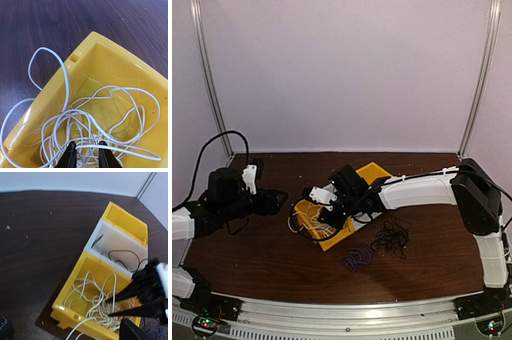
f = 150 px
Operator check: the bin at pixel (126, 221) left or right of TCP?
Right.
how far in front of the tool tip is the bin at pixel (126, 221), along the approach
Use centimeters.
Approx. 36 centimeters.
